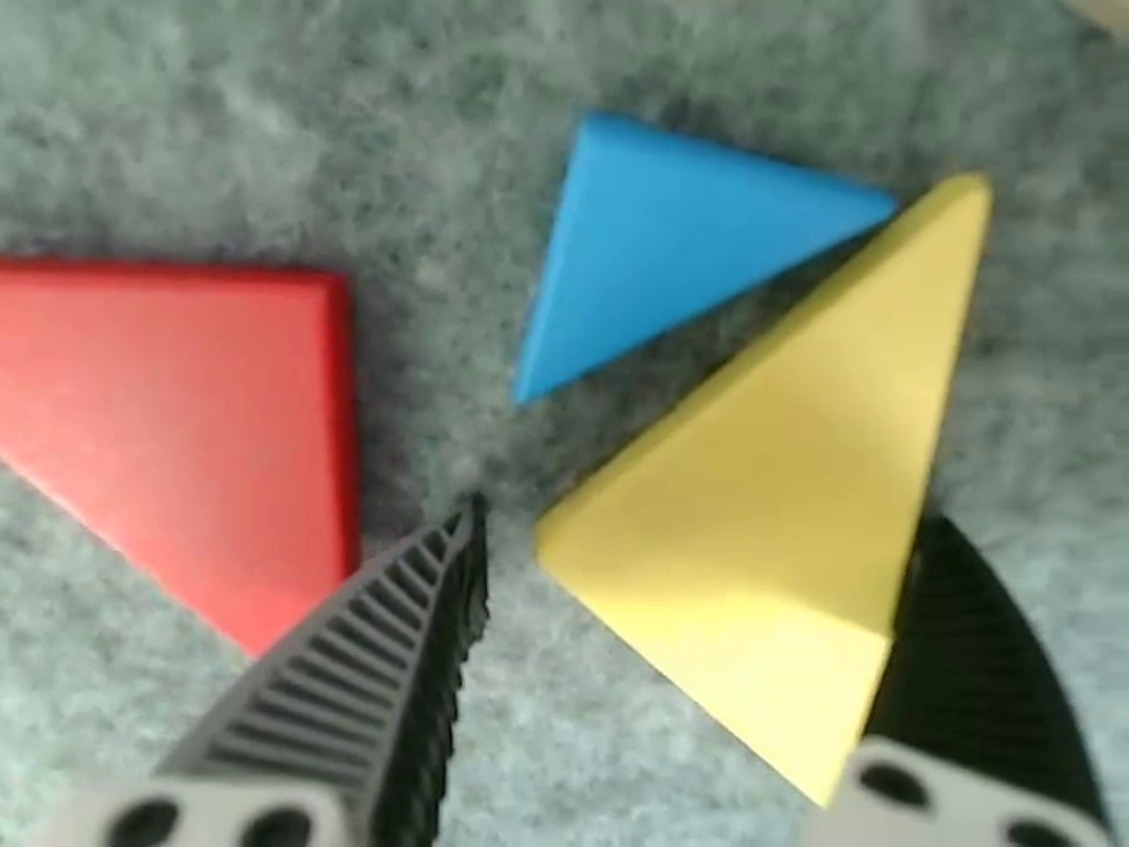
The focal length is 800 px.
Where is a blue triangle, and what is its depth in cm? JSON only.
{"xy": [680, 239], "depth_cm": 8.4}
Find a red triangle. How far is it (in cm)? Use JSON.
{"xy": [196, 426], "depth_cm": 9.4}
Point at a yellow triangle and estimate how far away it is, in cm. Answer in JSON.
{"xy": [777, 512], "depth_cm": 9.8}
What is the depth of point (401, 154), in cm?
8.9
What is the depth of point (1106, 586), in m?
0.111
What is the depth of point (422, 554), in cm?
10.0
